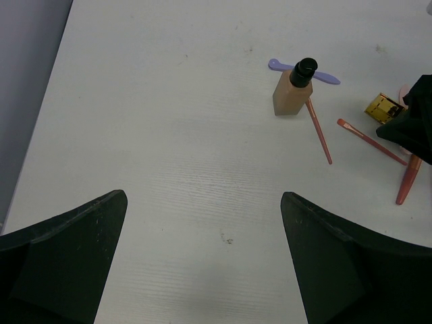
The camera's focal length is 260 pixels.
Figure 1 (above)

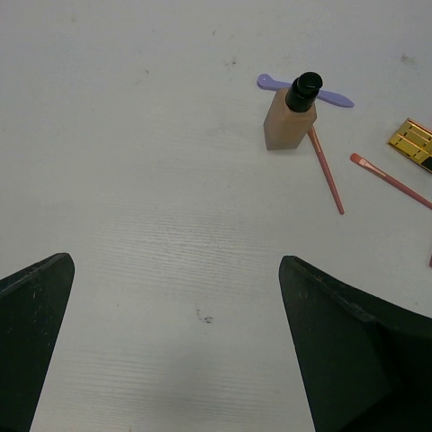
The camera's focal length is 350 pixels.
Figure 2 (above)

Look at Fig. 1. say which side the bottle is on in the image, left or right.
right
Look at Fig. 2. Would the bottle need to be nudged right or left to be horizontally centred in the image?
left
